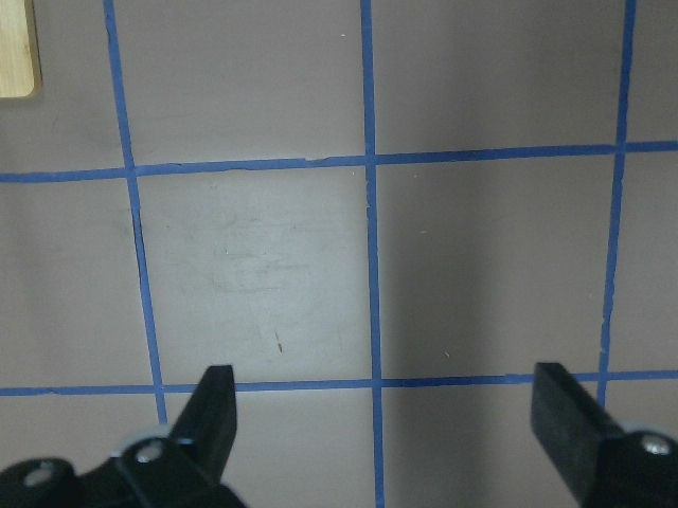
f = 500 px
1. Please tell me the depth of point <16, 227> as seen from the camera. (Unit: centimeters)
50.6 centimeters
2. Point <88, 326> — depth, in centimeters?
52.8 centimeters
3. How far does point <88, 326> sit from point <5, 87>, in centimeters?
24.9 centimeters
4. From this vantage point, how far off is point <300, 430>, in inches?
21.5 inches
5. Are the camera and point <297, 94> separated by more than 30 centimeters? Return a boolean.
True
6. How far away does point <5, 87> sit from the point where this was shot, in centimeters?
46.8 centimeters
